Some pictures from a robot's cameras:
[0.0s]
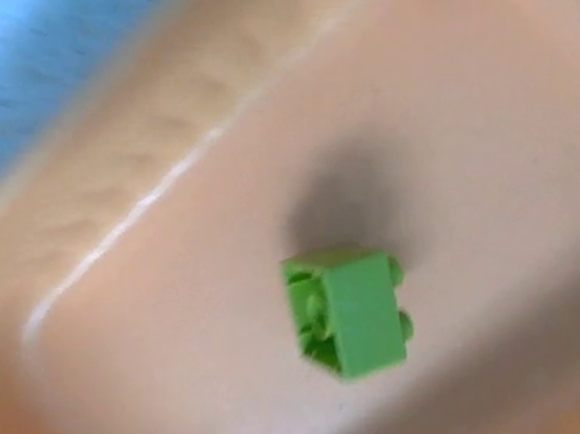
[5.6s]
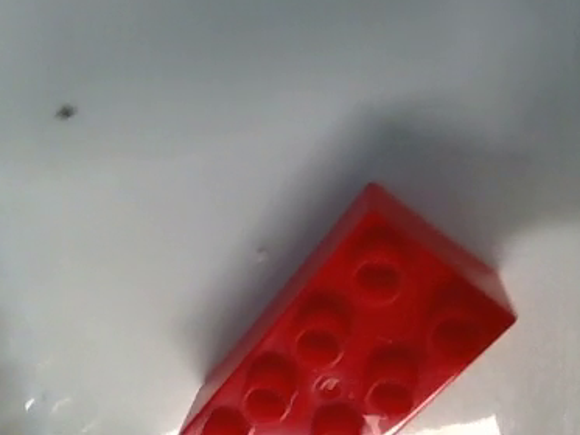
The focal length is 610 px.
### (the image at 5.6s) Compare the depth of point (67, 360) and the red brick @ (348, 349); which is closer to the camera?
That's the red brick @ (348, 349).

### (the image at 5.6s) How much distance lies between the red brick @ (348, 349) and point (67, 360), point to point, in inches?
Approximately 2.9 in.

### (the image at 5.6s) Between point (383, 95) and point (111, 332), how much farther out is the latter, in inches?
It's 1.0 in farther away.

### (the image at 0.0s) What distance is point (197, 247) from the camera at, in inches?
It's 7.9 in away.

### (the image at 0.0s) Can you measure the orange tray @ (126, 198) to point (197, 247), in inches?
Somewhere around 1.1 in.

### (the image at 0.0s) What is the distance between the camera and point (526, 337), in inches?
7.5 in from the camera.

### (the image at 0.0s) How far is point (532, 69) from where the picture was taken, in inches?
Point (532, 69) sits about 7.1 in away.

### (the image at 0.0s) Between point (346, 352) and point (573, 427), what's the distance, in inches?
Approximately 3.1 in.

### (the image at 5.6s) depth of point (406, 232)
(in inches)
4.2 in from the camera.

